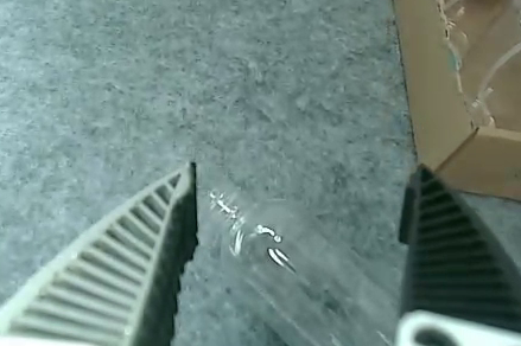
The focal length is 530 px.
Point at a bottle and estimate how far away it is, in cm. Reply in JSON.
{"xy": [313, 307], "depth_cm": 25.1}
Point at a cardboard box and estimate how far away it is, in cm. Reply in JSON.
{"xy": [490, 161], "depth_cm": 27.5}
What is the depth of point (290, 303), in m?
0.249
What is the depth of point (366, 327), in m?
0.250
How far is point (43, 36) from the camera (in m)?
0.307
